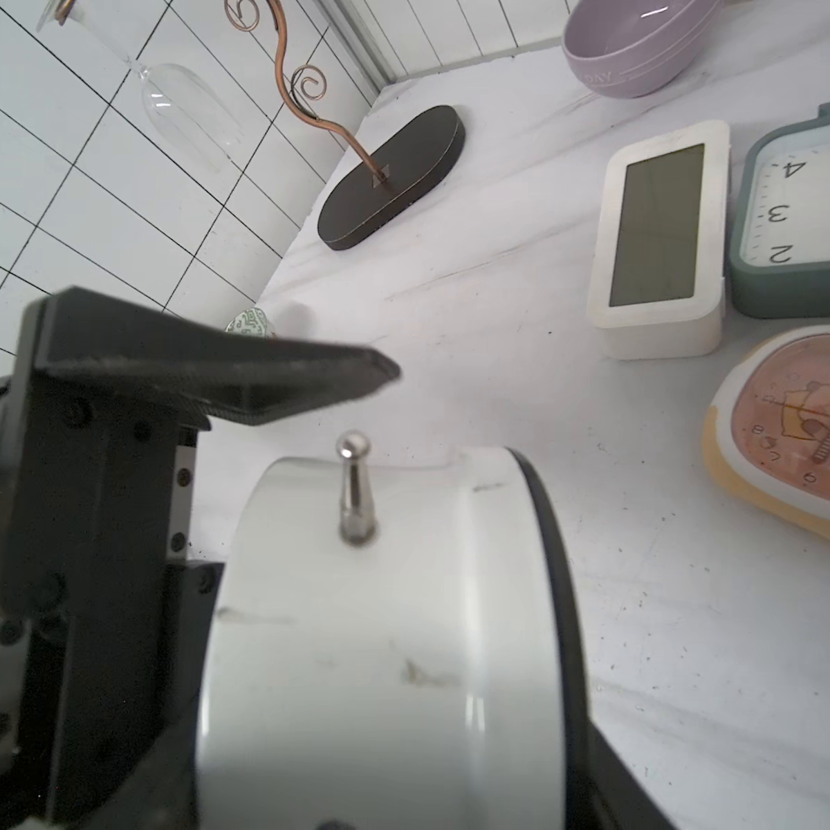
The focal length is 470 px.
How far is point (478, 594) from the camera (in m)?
0.07
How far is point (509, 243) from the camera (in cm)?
43.1
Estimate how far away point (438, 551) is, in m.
0.07
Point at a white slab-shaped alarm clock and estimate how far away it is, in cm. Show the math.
Pixel: (656, 283)
Opposite edges: (653, 357), (661, 135)
Span in pixels = sqrt((661 - 653)^2 + (357 - 135)^2) = 222 px
True span ≈ 14.4 cm
Depth = focal length * true span / span in pixels = 470 * 14.4 / 222 = 30.5 cm
